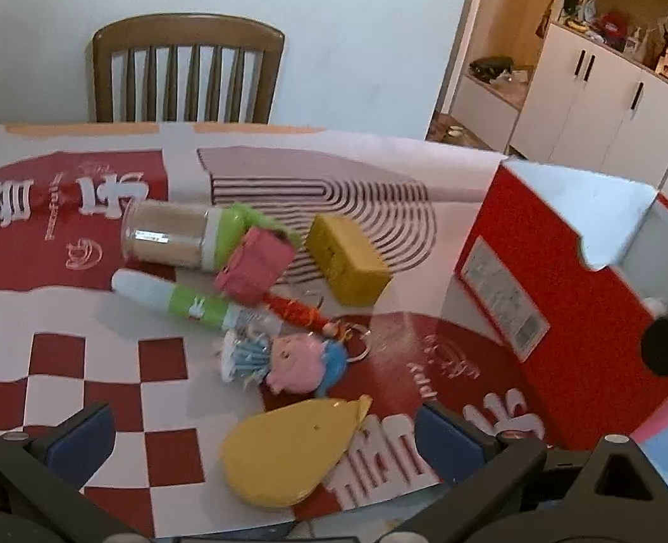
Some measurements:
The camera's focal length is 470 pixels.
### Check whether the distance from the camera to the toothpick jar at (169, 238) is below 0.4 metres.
yes

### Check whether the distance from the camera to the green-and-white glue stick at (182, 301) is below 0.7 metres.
yes

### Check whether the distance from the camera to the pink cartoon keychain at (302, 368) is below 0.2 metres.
no

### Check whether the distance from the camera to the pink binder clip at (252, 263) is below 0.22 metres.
no

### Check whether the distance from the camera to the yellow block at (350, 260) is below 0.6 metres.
yes

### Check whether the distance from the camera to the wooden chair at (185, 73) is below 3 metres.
yes

